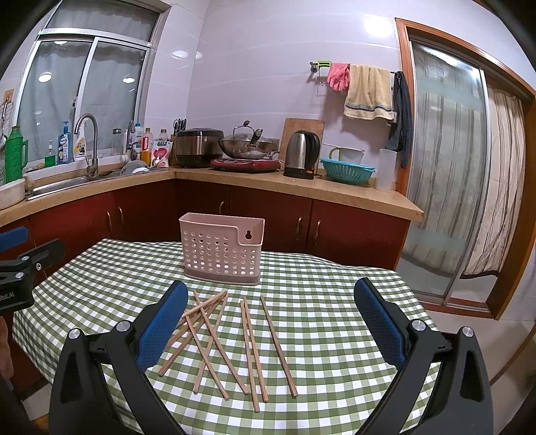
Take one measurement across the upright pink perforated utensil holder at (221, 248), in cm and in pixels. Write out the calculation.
Real span ≈ 15.8 cm
Opposite edges: (217, 282), (222, 215)
Span in the image = sqrt((222 - 217)^2 + (282 - 215)^2) = 67 px
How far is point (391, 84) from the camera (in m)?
0.829
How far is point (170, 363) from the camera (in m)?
0.232
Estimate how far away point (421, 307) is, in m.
0.384
